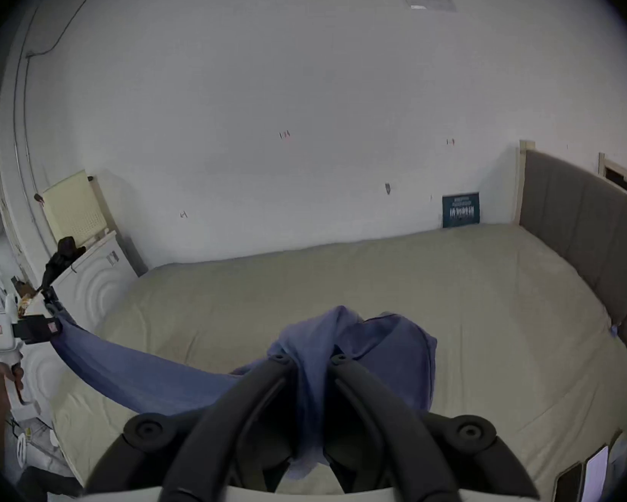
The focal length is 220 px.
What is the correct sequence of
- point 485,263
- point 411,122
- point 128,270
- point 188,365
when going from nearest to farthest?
point 188,365, point 485,263, point 411,122, point 128,270

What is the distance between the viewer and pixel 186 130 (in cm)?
73.9

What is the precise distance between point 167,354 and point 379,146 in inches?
38.55

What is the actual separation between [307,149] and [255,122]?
23.0 centimetres

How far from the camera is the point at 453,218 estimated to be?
766mm

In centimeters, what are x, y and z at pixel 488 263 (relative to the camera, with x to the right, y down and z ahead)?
(52.7, 3.6, 51.2)

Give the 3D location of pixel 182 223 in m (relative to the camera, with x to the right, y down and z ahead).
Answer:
(-0.688, -0.146, 1.000)

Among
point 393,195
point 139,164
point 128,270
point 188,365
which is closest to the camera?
point 188,365

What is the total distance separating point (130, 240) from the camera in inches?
45.68

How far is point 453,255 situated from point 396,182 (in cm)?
33.8

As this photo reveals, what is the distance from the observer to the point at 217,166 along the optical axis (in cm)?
81.6

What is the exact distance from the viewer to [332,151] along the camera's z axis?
73.1cm

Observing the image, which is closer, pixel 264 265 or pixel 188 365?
pixel 188 365

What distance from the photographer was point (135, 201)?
0.983 metres

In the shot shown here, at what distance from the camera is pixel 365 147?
2.310 ft

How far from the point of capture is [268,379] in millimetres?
76

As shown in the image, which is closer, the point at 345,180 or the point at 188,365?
the point at 188,365

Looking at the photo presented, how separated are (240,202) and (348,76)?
0.661m

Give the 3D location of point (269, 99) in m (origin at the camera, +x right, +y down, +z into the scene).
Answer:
(-0.161, -0.550, 0.653)

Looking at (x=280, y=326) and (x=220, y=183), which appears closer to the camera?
(x=280, y=326)

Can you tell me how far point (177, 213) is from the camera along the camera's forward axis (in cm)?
97.3

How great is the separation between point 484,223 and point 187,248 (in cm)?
146.8

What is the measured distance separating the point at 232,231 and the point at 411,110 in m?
0.904
